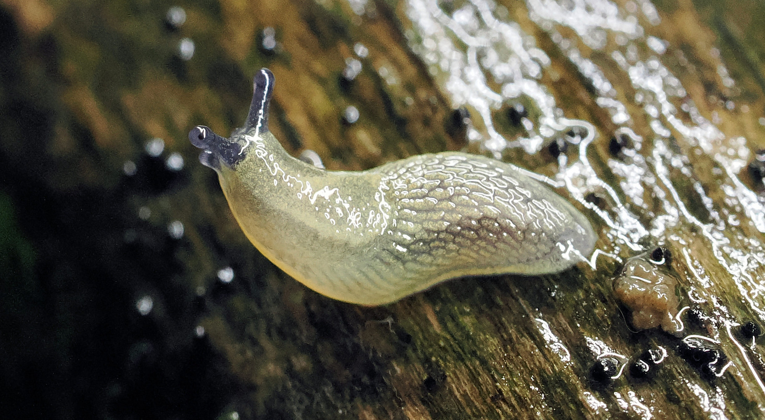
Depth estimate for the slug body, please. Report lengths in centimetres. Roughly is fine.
3
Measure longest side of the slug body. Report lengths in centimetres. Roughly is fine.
2
